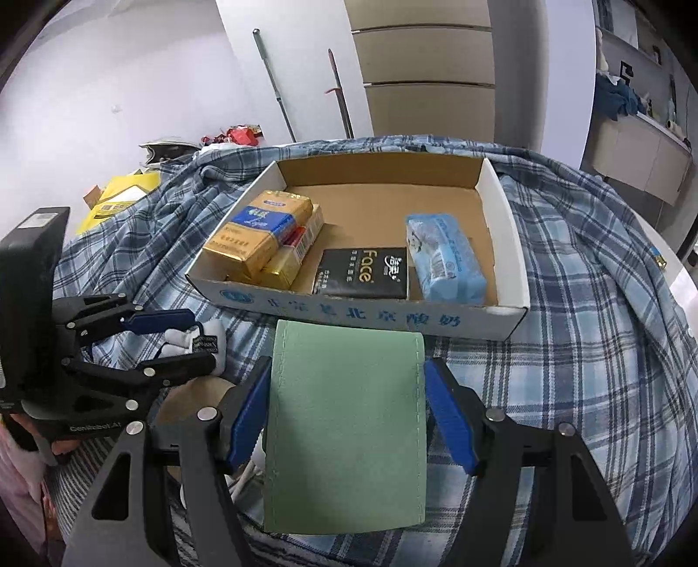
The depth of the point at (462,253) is 16.8 centimetres.
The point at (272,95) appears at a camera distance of 137.8 centimetres.
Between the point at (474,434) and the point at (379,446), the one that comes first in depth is the point at (474,434).
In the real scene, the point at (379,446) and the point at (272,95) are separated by 193.6 centimetres, point to point.
